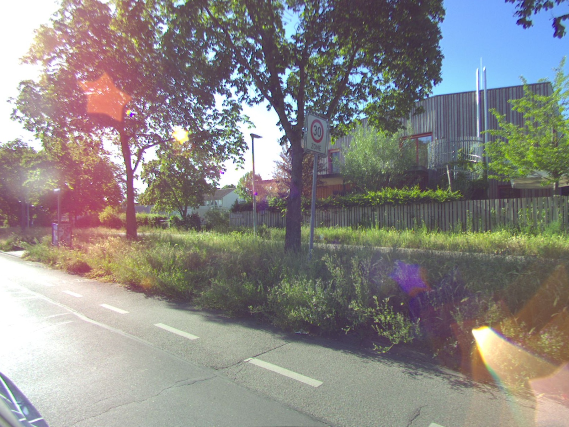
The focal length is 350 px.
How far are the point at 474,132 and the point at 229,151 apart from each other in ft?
49.0

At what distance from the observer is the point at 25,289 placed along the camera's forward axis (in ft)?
26.1

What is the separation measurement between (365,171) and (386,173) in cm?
132

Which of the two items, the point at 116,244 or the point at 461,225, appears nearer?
the point at 116,244

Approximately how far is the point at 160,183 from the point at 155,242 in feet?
50.0

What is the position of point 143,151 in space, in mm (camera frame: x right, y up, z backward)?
(-7019, 2995, -17717)

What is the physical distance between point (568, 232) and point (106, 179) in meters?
52.1

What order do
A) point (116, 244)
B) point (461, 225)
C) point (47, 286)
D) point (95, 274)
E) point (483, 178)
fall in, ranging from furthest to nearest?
point (483, 178)
point (461, 225)
point (116, 244)
point (95, 274)
point (47, 286)

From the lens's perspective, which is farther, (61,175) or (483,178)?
(61,175)

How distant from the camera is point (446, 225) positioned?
15.3 metres

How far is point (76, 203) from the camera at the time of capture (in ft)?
158

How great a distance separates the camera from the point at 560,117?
12446 mm

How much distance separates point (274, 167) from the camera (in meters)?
20.6

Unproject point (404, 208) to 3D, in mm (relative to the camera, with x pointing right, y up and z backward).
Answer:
(5604, 225, -16438)

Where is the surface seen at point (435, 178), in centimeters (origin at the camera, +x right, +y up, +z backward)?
(830, 187, -1942)

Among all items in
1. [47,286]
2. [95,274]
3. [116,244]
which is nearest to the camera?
[47,286]

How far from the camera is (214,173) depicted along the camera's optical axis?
2995cm

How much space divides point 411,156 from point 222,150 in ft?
33.5

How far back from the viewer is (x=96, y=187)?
1974 inches

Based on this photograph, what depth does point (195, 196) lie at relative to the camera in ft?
90.8

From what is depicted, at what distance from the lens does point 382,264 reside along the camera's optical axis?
19.9 feet

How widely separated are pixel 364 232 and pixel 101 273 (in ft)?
35.6

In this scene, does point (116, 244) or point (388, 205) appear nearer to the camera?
point (116, 244)
